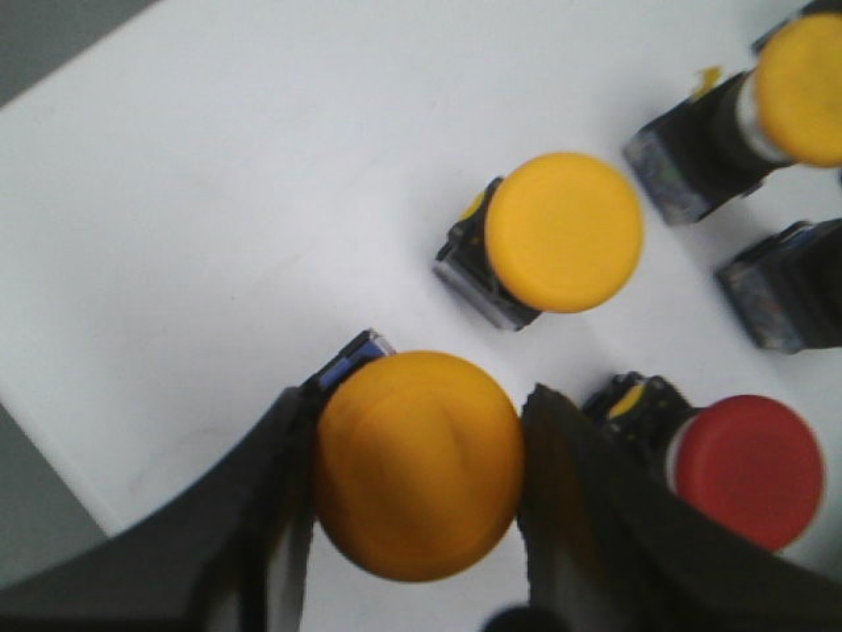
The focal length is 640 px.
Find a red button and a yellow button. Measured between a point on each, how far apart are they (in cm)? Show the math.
Red button: at (750, 468), depth ≈ 15.4 cm
Yellow button: at (419, 479), depth ≈ 11.1 cm
Difference across the image ≈ 7.9 cm
Depth difference = 15.4 - 11.1 = 4.3 cm
Total distance = √(difference across the image² + depth difference²) = √(7.9² + 4.3²) = 9.0 cm
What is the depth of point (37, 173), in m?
0.21
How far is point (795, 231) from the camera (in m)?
0.22
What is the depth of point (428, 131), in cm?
22.7
